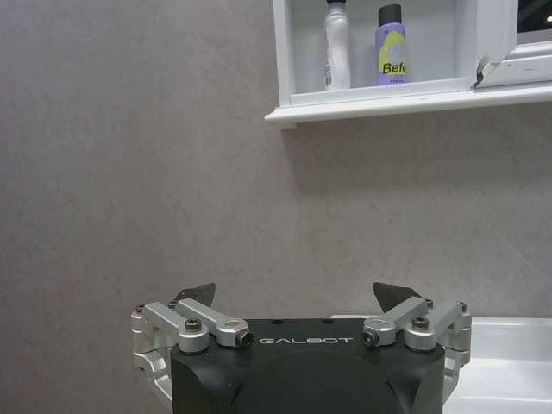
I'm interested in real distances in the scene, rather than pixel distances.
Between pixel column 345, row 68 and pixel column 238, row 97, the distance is 21.4cm.
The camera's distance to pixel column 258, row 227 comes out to 68.4cm.
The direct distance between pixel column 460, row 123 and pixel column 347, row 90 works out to 22.6cm.
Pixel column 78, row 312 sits 80.2cm from the camera.
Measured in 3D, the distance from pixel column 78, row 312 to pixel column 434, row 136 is 86.0cm.
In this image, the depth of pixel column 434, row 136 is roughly 59.3cm.
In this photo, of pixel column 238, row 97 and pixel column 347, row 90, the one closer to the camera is pixel column 347, row 90.
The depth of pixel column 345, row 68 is 53.6cm.
